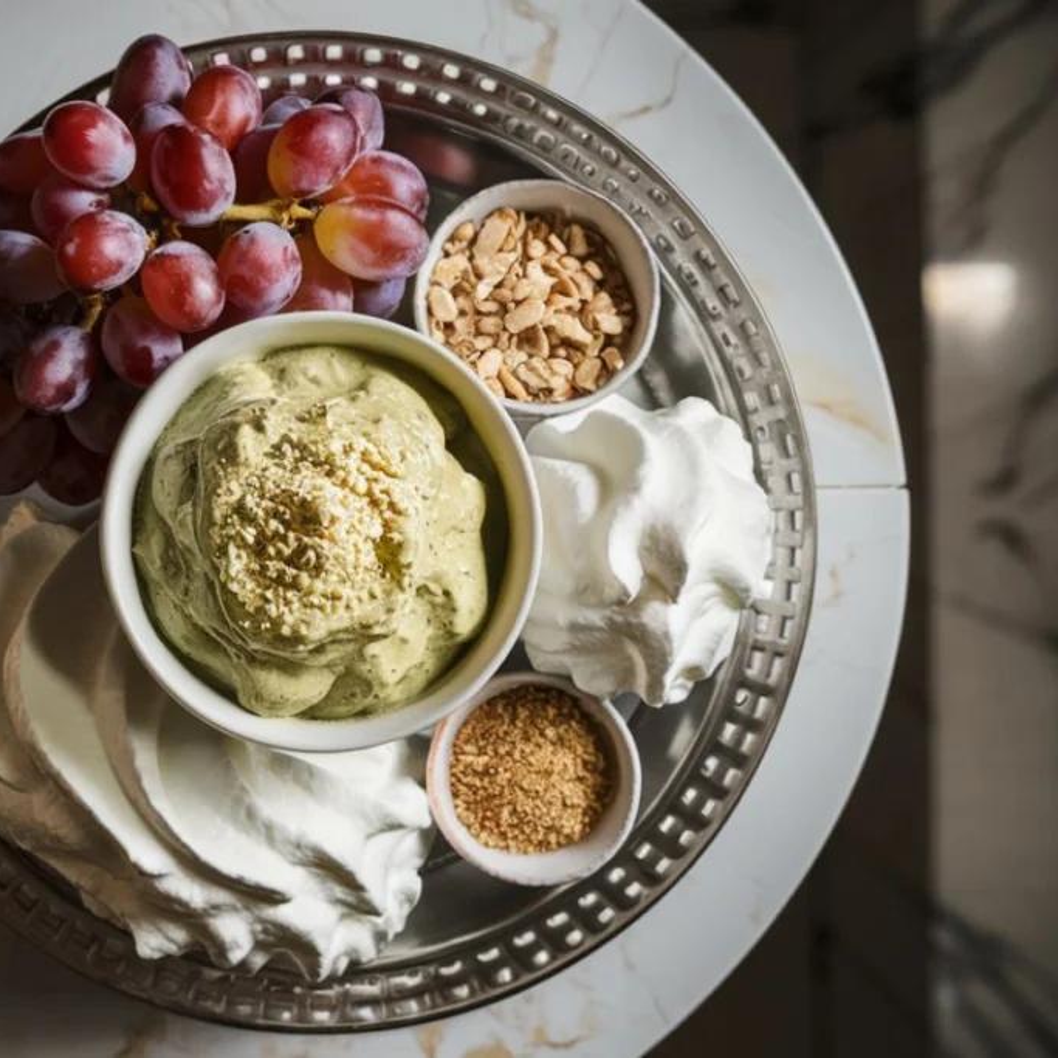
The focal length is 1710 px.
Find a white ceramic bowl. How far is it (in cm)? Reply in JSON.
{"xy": [502, 465], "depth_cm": 41.7}
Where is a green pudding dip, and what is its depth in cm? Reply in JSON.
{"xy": [315, 533], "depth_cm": 39.0}
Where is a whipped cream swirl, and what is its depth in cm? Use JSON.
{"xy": [157, 775], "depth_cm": 43.5}
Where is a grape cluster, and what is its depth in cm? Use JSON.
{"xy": [147, 259], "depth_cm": 43.0}
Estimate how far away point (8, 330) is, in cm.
44.7
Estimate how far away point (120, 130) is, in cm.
42.8
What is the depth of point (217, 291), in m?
0.428
